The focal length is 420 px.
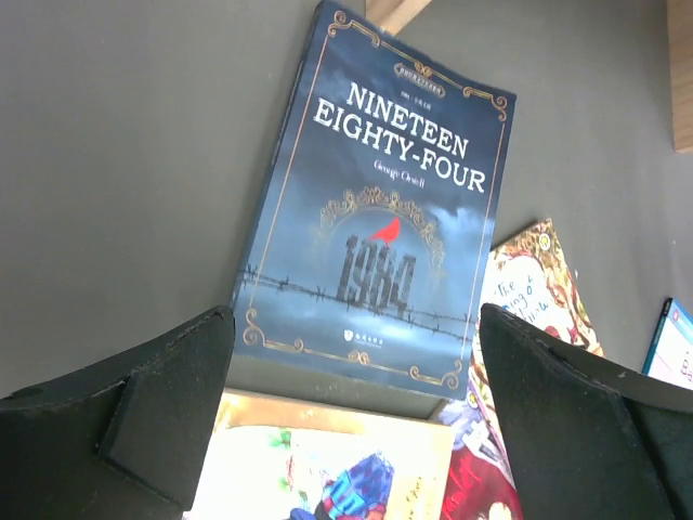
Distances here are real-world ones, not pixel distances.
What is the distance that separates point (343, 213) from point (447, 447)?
0.158m

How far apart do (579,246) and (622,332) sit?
94mm

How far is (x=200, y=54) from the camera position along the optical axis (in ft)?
0.739

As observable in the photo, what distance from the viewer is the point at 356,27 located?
0.256 m

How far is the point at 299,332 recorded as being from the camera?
22.3cm

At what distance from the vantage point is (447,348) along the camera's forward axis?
0.848 ft

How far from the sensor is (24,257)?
0.184 m

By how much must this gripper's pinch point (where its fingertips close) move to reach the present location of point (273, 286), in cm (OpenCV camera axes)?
(-4.2, -0.6, 7.0)

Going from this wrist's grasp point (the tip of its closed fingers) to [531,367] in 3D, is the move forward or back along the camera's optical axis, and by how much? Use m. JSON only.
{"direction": "back", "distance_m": 0.044}

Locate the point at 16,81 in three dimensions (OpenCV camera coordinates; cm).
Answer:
(-15.0, -8.0, 18.7)

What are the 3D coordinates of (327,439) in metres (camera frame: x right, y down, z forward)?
(-0.013, 0.098, 0.232)

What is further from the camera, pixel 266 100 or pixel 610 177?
pixel 610 177

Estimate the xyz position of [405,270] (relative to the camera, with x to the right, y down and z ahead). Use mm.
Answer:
(32, 6, 252)

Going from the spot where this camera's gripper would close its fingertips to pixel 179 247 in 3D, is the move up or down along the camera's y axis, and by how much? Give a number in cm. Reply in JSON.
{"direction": "up", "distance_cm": 2.6}

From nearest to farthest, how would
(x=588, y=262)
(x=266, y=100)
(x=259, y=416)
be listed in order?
1. (x=259, y=416)
2. (x=266, y=100)
3. (x=588, y=262)

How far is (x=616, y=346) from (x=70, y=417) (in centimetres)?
42.5

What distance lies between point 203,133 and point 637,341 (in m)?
0.412

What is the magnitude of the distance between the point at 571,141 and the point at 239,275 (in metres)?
0.315

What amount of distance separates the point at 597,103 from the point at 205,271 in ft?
1.260

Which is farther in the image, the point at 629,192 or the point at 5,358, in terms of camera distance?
the point at 629,192

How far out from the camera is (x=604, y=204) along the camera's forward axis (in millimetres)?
386

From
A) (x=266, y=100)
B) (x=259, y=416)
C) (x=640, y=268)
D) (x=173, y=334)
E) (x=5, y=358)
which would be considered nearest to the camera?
(x=173, y=334)

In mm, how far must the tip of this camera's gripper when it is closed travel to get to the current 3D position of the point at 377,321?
94

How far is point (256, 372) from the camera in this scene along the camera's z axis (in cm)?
22.3

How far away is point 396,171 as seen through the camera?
0.257m

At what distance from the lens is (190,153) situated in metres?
0.219

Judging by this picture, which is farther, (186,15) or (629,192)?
(629,192)
